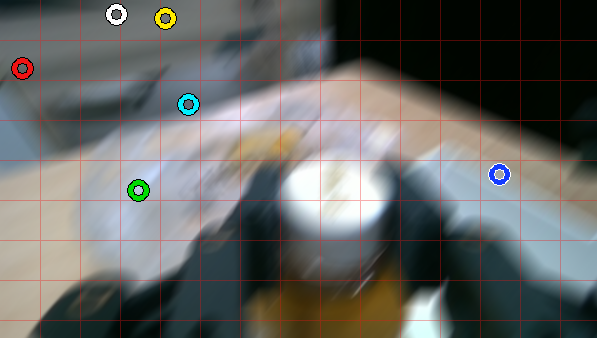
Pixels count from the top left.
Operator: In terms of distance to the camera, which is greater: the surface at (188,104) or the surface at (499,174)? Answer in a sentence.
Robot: The surface at (188,104) is deeper.
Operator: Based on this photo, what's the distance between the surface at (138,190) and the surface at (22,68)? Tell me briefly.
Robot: Roughly 1263 millimetres in a straight line.
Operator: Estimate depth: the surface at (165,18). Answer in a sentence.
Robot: The surface at (165,18) sits about 1263 millimetres away.
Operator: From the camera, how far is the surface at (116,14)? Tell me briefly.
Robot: Approximately 1162 millimetres.
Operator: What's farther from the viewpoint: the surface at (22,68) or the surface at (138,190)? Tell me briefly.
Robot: Looks like the surface at (22,68).
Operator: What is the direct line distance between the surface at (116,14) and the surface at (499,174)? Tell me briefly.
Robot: Around 1368 millimetres, point to point.
